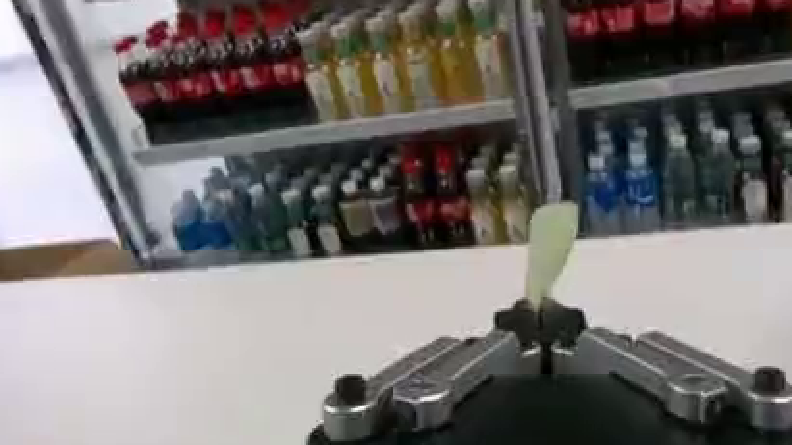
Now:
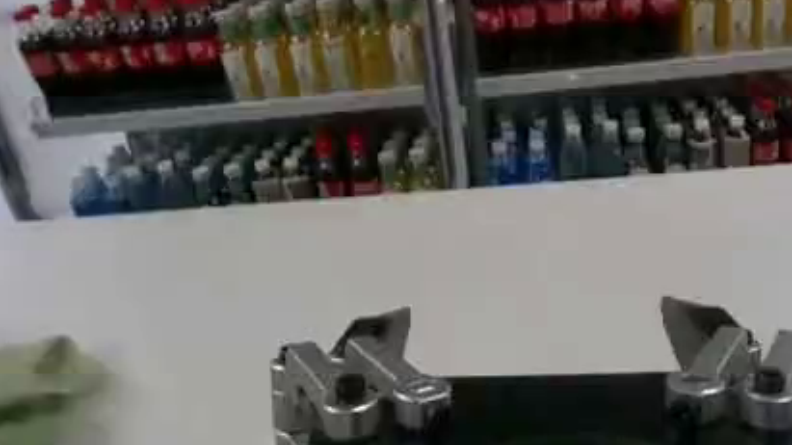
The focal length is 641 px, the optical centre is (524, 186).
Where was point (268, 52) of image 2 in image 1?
[351, 71]
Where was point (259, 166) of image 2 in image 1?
[346, 188]
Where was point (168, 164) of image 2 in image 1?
[259, 188]
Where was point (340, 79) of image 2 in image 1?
[425, 96]
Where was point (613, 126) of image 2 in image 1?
[723, 135]
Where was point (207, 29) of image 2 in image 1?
[291, 51]
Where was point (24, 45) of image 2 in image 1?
[123, 75]
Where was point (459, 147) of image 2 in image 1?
[552, 163]
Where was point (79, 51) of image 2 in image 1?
[173, 79]
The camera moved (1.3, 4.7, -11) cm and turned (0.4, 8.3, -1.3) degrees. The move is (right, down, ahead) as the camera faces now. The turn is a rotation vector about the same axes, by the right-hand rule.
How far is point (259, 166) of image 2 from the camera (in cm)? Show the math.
Same point in image 1: (346, 188)
Lens distortion: small
With the camera's turn undone = (346, 188) rotated by (-0.4, -8.3, 1.3) degrees = (241, 187)
Disparity in y = 187 − 166 = 21 px
Pixels from centre = 187 − 186 = 1 px
Depth = (focal length × move down − pixels from centre × move ahead) / disparity = (641 × 4.7 − 1 × (-11)) / 21 = (3012.7 − (-11)) / 21 = 3023.7 / 21 = 144.0 cm
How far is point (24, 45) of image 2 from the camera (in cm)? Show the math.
Same point in image 1: (123, 75)
Lens distortion: too large to triangulate
Depth ≈ 134.3 cm
